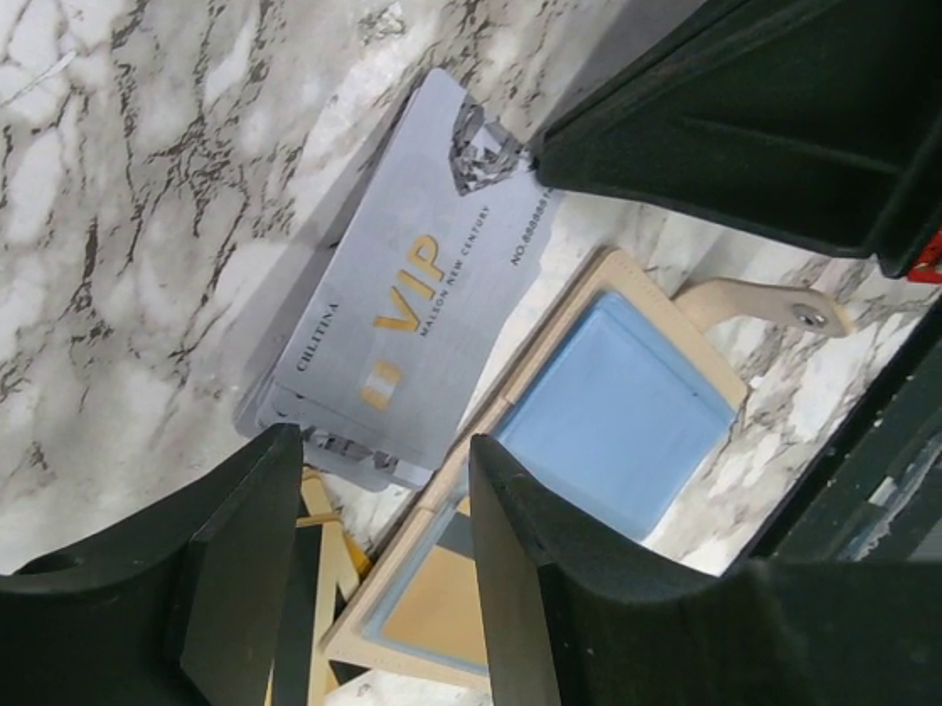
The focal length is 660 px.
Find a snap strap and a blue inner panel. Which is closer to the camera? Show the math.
Snap strap: pixel (782, 304), depth ≈ 20.0 cm
Blue inner panel: pixel (615, 410), depth ≈ 22.1 cm
Compare the depths: 20.0 < 22.1
Answer: snap strap
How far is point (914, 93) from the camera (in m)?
0.133
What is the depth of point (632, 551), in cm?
8.1
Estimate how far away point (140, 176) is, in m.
0.144
